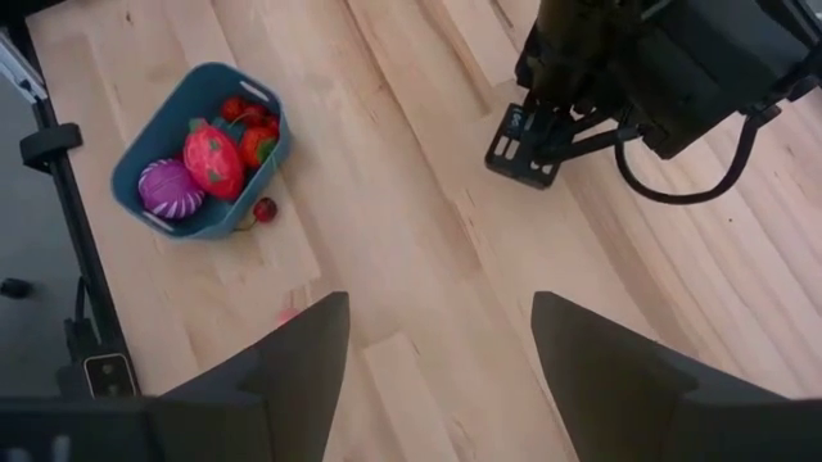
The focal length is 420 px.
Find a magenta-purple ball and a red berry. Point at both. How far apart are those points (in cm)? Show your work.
Magenta-purple ball: pixel (172, 194), depth ≈ 37.0 cm
Red berry: pixel (266, 205), depth ≈ 39.3 cm
Difference in the image plane ≈ 7.7 cm
Depth difference = 39.3 − 37.0 = 2.3 cm
Straight-line distance = √(difference in the image plane² + depth difference²) = √(7.7² + 2.3²) = 8.0 cm
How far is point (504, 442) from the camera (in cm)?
36.4
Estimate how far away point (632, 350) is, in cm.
7.2
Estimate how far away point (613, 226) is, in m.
0.40
